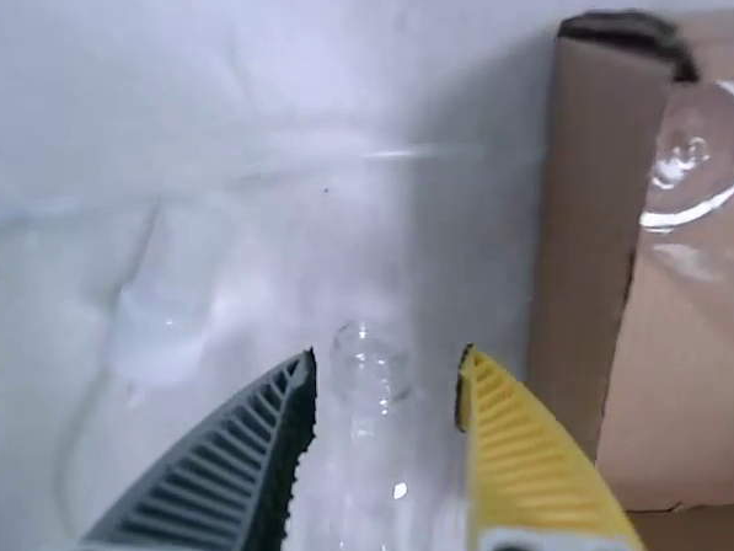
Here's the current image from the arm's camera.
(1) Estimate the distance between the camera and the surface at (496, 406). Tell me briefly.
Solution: Roughly 11.0cm from the viewpoint.
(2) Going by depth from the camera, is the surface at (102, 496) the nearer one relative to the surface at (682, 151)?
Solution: No.
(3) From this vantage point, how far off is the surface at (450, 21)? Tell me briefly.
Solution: It's about 12.1cm away.
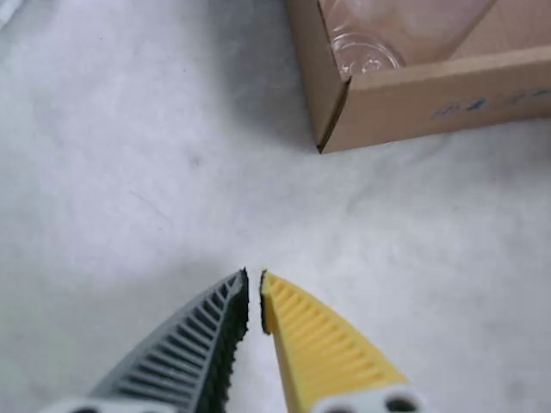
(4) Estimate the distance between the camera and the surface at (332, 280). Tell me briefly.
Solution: Roughly 14.8cm from the viewpoint.
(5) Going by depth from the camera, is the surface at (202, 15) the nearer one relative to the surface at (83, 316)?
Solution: No.
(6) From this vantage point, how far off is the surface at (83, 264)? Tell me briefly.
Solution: It's about 14.3cm away.
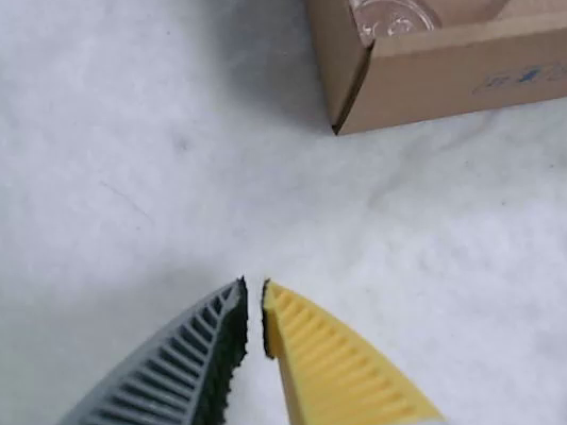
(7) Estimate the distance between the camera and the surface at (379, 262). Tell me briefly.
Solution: Roughly 15.0cm from the viewpoint.
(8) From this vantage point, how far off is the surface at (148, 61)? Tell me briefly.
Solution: It's about 15.6cm away.
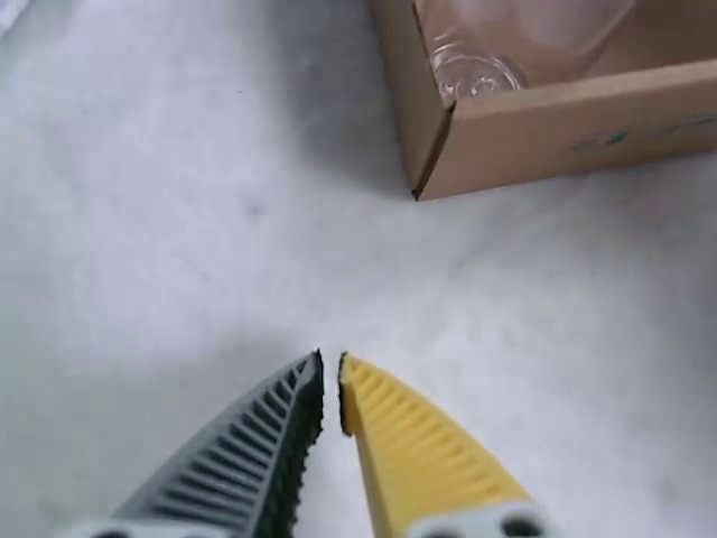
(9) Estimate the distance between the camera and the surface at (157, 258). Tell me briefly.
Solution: Roughly 14.9cm from the viewpoint.
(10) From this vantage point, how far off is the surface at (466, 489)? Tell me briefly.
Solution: It's about 8.7cm away.
